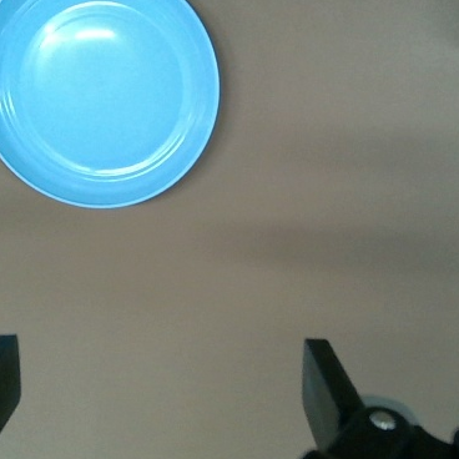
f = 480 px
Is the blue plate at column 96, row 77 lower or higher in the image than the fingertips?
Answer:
Higher.
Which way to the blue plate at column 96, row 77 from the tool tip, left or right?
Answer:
Left.
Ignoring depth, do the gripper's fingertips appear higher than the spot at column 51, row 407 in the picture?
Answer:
Yes.
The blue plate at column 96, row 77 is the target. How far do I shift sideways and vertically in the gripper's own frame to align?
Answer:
Left: 71 millimeters; up: 111 millimeters.
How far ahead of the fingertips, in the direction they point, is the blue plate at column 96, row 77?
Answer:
252 millimeters.
